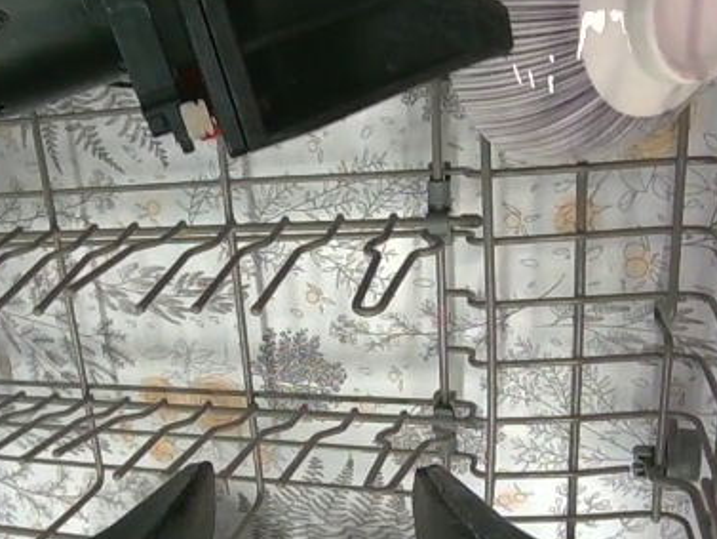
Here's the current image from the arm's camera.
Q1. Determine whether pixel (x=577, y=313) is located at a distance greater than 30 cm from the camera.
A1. Yes.

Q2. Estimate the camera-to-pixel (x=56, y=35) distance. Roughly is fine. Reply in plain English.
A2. Roughly 19 cm.

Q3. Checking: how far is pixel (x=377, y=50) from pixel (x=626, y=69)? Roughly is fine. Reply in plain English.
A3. 10 cm or so.

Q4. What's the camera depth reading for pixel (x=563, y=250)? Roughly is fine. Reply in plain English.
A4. About 38 cm from the camera.

